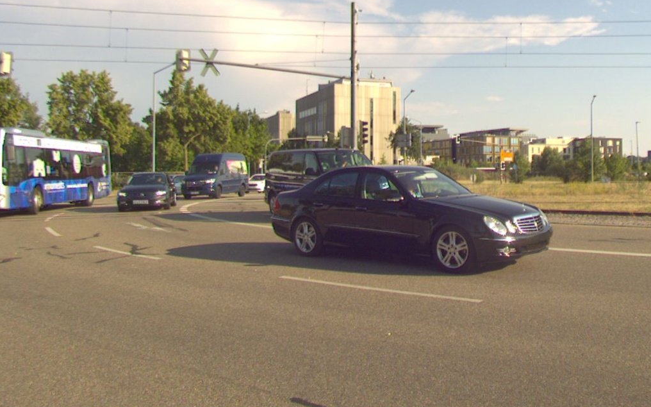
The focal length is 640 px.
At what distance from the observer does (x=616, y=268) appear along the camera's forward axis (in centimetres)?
874

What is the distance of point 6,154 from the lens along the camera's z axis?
76.7 feet

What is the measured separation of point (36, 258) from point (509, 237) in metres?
8.52

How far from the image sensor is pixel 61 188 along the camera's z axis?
90.5 ft

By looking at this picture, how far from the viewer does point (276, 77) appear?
2847cm

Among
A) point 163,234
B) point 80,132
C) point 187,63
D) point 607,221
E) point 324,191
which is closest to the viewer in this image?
point 324,191

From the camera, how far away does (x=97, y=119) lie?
47.9 meters

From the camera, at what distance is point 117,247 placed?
13828mm

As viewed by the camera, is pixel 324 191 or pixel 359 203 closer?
pixel 359 203

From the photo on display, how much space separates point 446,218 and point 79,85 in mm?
46031

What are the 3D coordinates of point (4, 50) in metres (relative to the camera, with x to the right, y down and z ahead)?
(-10.23, -4.82, 21.84)

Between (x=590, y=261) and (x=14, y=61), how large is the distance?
82.4 feet

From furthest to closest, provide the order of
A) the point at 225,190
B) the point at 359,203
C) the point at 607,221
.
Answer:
the point at 225,190, the point at 607,221, the point at 359,203

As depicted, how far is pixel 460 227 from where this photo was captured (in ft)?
28.5

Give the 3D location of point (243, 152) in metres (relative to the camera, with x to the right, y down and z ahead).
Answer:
(-10.00, -6.21, 81.44)

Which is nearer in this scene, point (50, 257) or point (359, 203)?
point (359, 203)

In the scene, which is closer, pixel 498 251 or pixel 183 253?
pixel 498 251

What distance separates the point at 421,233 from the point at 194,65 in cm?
2139

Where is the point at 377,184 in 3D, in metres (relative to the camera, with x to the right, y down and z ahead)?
(0.88, -0.31, 10.66)

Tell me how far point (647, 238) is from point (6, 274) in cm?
1115

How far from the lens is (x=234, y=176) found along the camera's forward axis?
39.1 m

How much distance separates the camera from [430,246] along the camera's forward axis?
8.51 meters

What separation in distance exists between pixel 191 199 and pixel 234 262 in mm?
26695
